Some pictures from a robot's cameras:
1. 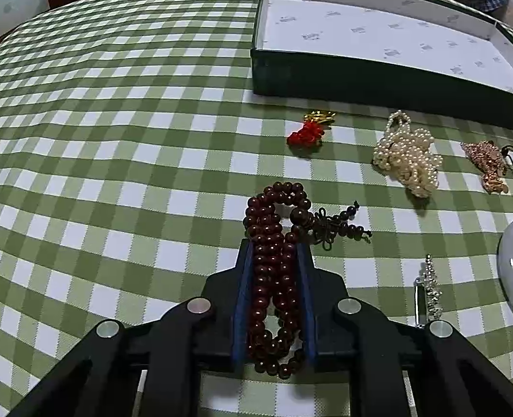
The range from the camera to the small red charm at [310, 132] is 15.9 cm.
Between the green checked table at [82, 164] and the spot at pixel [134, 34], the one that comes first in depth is the green checked table at [82, 164].
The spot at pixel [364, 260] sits 13.1 cm from the camera.
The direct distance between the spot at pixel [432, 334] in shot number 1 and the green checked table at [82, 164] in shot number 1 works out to 18.8 cm.
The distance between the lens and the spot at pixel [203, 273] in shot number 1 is 12.8 cm.
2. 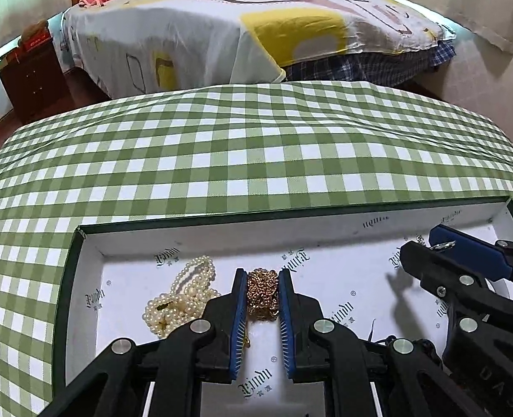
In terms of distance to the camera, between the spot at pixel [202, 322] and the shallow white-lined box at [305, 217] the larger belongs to the shallow white-lined box at [305, 217].
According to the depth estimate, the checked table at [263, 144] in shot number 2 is 20.2 cm from the camera.
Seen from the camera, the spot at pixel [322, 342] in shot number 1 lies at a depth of 7.0 cm.
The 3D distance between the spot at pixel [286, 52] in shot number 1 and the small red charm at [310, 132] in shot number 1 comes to 5.1 cm.
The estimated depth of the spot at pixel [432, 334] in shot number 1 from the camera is 6.3 cm.
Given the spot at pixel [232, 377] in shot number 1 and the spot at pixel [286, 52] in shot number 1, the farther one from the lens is the spot at pixel [286, 52] in shot number 1.
